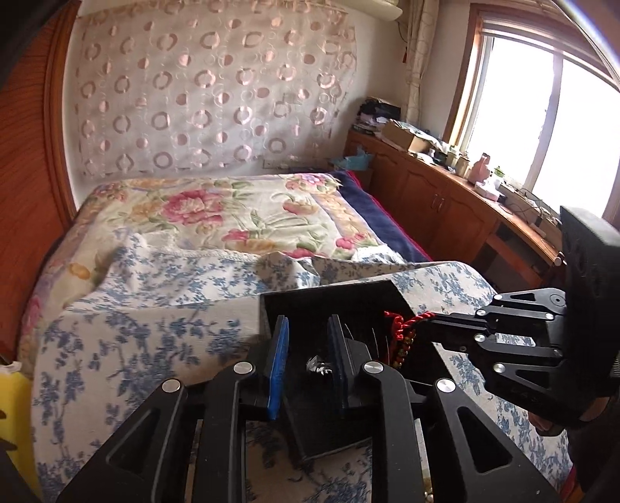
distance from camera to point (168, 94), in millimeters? 1148
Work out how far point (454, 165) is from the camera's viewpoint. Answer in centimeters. 140.1
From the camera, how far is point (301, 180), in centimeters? 122.7
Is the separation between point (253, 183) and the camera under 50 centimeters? No.
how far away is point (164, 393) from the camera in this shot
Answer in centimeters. 6.1
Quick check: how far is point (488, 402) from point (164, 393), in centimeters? 30.4
